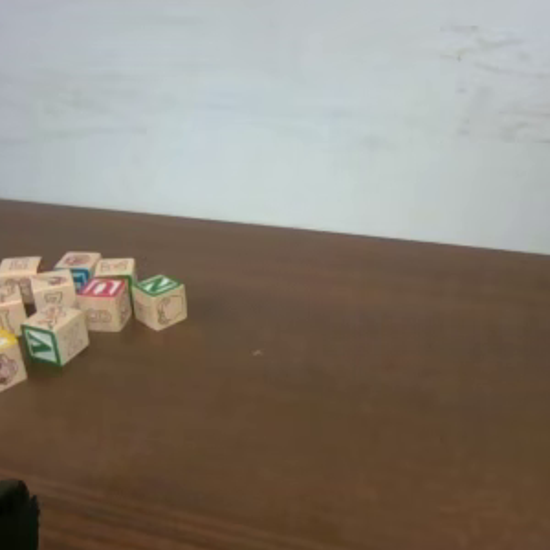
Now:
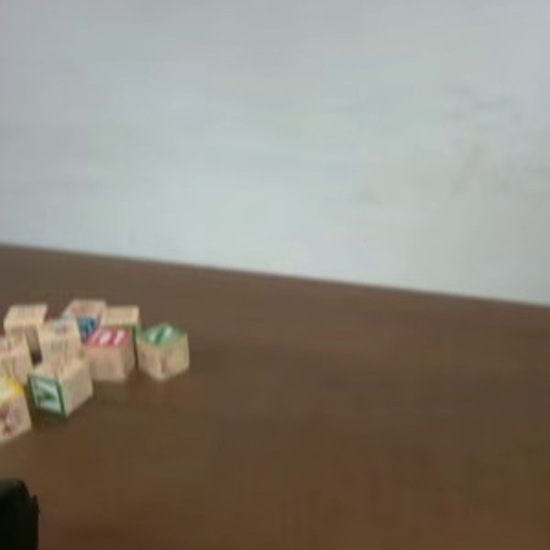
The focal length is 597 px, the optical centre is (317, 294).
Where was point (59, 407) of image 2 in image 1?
[54, 358]
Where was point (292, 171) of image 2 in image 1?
[290, 118]
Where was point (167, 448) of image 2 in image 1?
[166, 397]
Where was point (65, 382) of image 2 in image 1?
[59, 332]
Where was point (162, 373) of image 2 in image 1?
[159, 322]
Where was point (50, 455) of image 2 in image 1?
[47, 406]
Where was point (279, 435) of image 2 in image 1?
[280, 384]
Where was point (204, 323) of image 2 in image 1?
[201, 273]
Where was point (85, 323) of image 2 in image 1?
[79, 274]
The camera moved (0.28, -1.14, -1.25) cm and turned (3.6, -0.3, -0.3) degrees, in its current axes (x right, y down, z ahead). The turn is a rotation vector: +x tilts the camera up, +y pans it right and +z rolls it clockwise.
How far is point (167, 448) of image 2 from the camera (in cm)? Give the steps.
Match in image 1: (166, 397)
Lens distortion: small
Corrected for the turn = (166, 397) rotated by (-3.6, 0.3, 0.3) degrees = (167, 435)
Parallax in y = 435 - 448 = -13 px
Pixels from centre = 435 - 294 = 141 px
Depth = (focal length × move down - pixels from centre × move ahead) / parallax = (597 × (-1.14) - 141 × (-1.25)) / (-13) = (-680.58 - (-176.25)) / (-13) = -504.33 / (-13) = 38.8 cm
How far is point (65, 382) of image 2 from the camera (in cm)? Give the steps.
Match in image 1: (59, 332)
Lens distortion: small
Corrected for the turn = (59, 332) rotated by (-3.6, 0.3, 0.3) degrees = (61, 368)
Parallax in y = 368 - 382 = -14 px
Pixels from centre = 368 - 294 = 74 px
Depth = (focal length × move down - pixels from centre × move ahead) / parallax = (597 × (-1.14) - 74 × (-1.25)) / (-14) = (-680.58 - (-92.5)) / (-14) = -588.08 / (-14) = 42.0 cm
